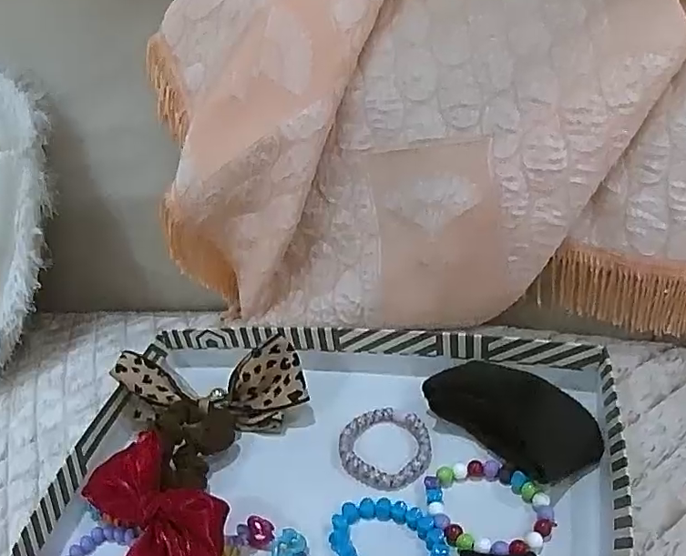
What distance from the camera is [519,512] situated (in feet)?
0.89

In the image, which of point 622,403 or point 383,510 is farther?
point 622,403

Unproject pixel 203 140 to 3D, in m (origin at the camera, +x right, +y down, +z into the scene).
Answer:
(-0.105, -0.111, 0.419)

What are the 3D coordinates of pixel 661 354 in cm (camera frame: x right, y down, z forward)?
(23.8, 4.4, 37.3)

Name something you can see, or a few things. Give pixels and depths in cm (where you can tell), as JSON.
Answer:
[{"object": "mixed colour bead bracelet", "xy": [491, 508]}, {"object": "black pouch", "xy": [519, 417], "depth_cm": 29.4}]

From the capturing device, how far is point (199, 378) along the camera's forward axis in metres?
0.42

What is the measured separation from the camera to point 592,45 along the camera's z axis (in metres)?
0.32

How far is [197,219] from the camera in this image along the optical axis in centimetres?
44.4

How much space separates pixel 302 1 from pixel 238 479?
0.34 meters

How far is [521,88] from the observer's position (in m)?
0.35

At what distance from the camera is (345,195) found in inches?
17.15

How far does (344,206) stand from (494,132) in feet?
0.43

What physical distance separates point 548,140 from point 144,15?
378 mm

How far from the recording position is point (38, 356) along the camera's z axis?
53.2 centimetres

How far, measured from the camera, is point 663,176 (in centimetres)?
32.0

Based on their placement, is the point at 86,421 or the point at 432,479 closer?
the point at 432,479

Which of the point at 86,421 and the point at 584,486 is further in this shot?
the point at 86,421

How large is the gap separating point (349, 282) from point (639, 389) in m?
0.23
